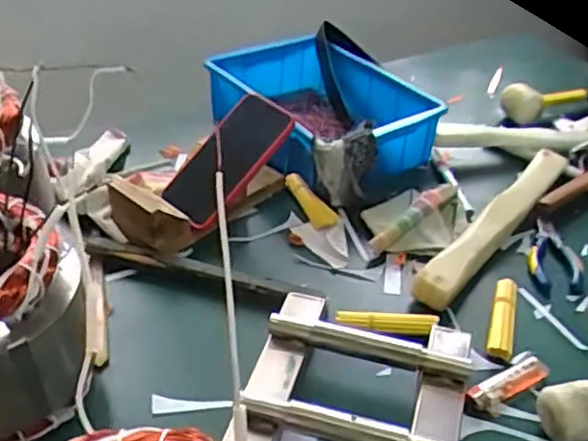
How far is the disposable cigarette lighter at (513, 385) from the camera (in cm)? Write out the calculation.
Edge pixels: (476, 407), (539, 359)
Physical span ≈ 7.0 cm
Apparent span = √((539 − 476)² + (407 − 359)²) = 79 px
Focal length ≈ 670 px
Depth = focal length × physical span ÷ apparent span = 670 × 7.0 ÷ 79 = 59.4 cm
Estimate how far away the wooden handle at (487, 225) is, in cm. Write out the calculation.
Edge pixels: (555, 152), (421, 303)
Physical span ≈ 23.8 cm
Apparent span = √((555 − 421)² + (303 − 152)²) = 202 px
Depth = focal length × physical span ÷ apparent span = 670 × 23.8 ÷ 202 = 78.9 cm
